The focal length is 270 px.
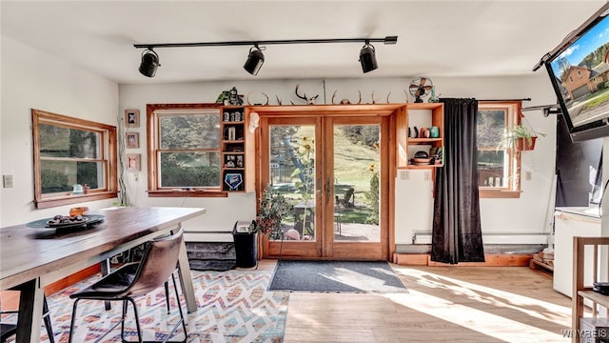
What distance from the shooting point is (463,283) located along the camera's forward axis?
2990mm

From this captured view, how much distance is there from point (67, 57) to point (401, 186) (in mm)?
4121

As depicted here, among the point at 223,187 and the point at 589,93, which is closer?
the point at 589,93

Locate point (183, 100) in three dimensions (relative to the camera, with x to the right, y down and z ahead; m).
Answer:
(-1.66, -0.97, 3.68)

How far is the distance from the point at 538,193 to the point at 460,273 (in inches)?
59.9

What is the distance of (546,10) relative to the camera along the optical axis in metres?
2.04

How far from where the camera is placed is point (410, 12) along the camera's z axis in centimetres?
205

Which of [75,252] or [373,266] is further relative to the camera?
[373,266]

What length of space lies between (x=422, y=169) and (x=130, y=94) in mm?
4069

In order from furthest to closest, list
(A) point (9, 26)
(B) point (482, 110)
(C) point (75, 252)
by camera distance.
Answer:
1. (B) point (482, 110)
2. (A) point (9, 26)
3. (C) point (75, 252)

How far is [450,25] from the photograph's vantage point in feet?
7.34

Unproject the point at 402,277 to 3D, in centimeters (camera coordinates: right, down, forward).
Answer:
(114, 124, 313)

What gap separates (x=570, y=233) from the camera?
8.73ft

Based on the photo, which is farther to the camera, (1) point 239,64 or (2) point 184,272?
(1) point 239,64

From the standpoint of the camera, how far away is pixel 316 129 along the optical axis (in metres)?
3.67

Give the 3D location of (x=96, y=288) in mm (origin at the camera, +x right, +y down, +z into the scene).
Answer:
(-1291, 724, 1667)

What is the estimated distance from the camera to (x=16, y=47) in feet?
8.07

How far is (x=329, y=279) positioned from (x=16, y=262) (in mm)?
2605

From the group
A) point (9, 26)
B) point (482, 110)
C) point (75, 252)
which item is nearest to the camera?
point (75, 252)

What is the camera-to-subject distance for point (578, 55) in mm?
1668

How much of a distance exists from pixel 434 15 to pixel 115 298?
292 cm

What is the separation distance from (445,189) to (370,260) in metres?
1.36

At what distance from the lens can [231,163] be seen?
3406 millimetres
